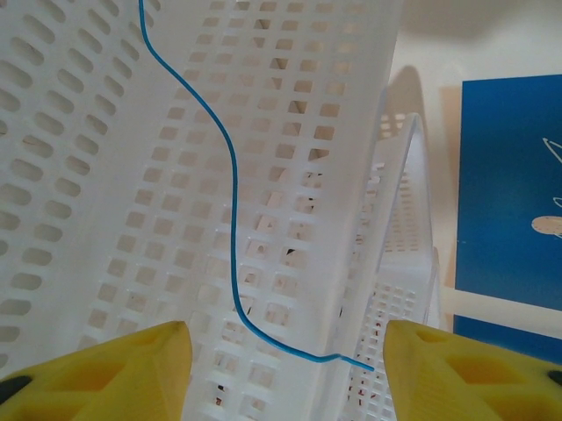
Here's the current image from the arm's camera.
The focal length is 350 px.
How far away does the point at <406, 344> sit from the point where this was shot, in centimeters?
~8 centimeters

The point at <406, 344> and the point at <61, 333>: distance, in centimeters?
~13 centimeters

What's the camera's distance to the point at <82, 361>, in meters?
~0.07 meters

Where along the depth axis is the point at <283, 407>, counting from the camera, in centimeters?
~11 centimeters

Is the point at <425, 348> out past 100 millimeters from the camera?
no

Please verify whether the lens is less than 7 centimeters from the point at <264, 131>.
no

